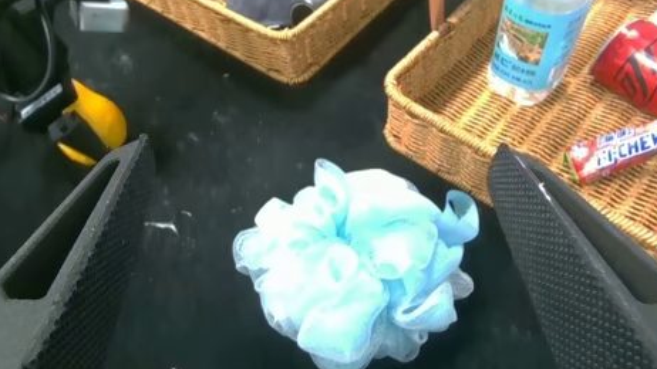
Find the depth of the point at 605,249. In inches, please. The z-distance from the camera to the point at 605,249 is 3.8 inches.
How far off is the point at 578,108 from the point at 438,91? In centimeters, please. As the crow flies, the point at 438,91 to the point at 578,108 is 12.3 centimeters.
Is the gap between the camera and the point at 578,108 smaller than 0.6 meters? yes
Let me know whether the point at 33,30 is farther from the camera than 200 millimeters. yes
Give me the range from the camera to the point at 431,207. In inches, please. The camera is separated from the point at 431,207 by 12.2 inches.
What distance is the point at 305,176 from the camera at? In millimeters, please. The point at 305,176 sits 430 millimeters from the camera.
